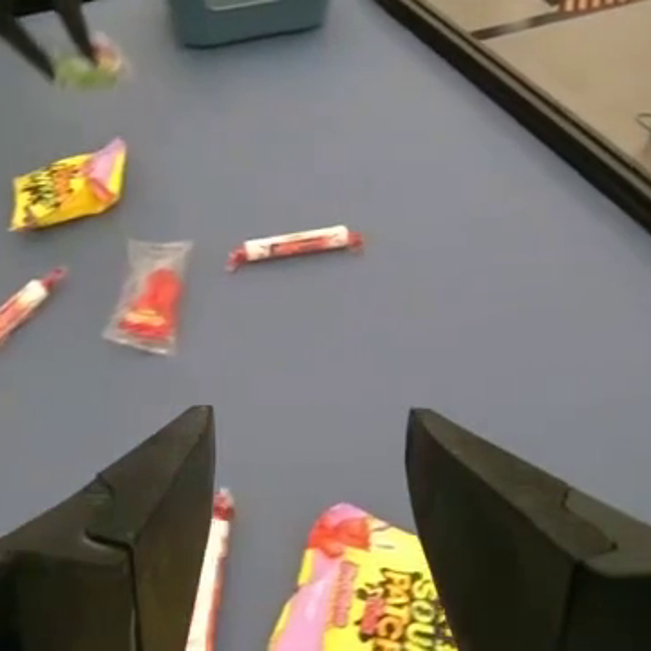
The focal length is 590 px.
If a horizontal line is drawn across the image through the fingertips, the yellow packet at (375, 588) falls below it.
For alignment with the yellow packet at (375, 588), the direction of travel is right.
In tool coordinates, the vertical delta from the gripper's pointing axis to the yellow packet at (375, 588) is 5 inches down.
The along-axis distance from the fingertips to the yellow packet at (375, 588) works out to 3 inches.
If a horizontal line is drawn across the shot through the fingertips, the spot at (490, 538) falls below it.
